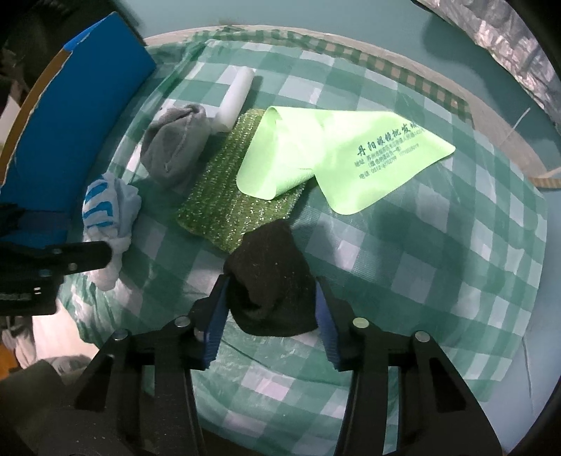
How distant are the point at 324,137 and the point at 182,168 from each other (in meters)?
0.10

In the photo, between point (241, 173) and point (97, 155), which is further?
point (97, 155)

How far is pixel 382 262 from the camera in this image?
0.14 metres

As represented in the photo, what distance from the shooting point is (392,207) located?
0.14 metres

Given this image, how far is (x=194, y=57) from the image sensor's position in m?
0.19

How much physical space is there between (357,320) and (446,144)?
0.563ft

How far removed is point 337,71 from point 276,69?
0.06 meters

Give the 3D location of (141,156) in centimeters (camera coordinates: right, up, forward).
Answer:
(-9.6, 5.2, 13.4)

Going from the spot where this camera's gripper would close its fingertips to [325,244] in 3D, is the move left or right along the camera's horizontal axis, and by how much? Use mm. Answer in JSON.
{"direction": "right", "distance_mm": 37}

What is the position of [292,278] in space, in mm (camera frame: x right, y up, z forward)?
(11, -27, 111)

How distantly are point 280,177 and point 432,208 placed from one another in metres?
0.13

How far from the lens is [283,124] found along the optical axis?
136 millimetres

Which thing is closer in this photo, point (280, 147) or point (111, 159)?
point (280, 147)

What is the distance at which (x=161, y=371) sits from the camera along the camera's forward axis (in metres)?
0.05

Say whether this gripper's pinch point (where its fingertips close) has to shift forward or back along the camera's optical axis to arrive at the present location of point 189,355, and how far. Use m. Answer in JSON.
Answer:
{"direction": "back", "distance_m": 0.066}

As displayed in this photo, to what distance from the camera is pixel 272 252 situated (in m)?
0.11

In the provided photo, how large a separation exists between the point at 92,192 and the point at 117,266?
0.06 m

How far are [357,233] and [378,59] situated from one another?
0.20 meters

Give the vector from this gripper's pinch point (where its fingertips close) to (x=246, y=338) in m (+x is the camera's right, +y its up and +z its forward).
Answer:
(-0.019, -0.045, 0.014)

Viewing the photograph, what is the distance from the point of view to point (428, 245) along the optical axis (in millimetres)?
136

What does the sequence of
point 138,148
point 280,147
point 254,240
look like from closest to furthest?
1. point 254,240
2. point 280,147
3. point 138,148

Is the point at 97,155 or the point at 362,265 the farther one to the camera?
the point at 97,155

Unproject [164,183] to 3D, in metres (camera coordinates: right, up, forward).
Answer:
(-0.082, 0.033, 0.149)

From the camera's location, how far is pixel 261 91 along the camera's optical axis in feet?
0.56

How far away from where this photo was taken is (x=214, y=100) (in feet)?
0.58

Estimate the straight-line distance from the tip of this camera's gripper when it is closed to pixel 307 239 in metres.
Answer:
0.04

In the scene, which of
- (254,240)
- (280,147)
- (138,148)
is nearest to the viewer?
(254,240)
